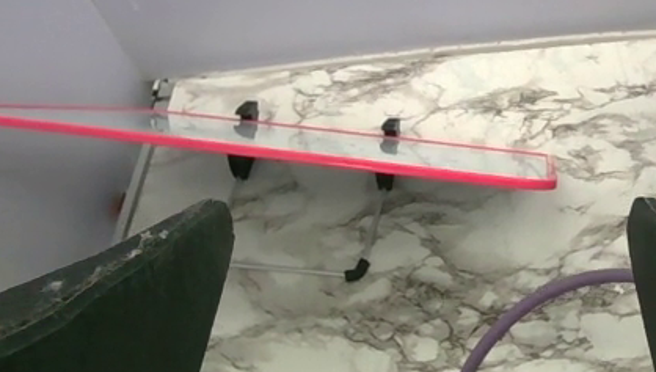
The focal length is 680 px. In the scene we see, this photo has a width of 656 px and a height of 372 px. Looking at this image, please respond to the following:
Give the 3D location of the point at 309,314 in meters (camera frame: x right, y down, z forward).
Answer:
(-0.013, 0.111, 0.619)

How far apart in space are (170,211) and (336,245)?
7.12 inches

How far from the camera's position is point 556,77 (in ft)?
2.314

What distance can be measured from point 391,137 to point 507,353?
0.246m

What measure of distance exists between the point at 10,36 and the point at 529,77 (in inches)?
19.53

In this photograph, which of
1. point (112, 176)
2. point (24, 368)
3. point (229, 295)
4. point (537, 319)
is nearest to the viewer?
point (24, 368)

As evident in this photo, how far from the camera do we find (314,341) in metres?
0.603

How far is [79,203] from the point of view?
724 millimetres

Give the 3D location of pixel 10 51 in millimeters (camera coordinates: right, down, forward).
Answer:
(-270, -119, 645)

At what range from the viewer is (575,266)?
577 mm

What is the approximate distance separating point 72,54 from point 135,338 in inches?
26.63

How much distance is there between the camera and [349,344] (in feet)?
1.948

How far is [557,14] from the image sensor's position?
0.712m

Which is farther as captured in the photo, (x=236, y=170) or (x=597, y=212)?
(x=236, y=170)

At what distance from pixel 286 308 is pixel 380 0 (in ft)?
1.093

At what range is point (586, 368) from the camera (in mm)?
527

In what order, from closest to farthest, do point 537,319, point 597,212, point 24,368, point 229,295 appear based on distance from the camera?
point 24,368
point 537,319
point 597,212
point 229,295

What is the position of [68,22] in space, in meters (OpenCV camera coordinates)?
(-0.254, -0.165, 0.729)

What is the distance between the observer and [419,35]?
76.1cm

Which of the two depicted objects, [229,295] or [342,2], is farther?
[342,2]

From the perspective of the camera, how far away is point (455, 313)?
583 millimetres

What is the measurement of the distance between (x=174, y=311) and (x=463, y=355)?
47.0cm

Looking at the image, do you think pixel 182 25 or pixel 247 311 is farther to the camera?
pixel 182 25
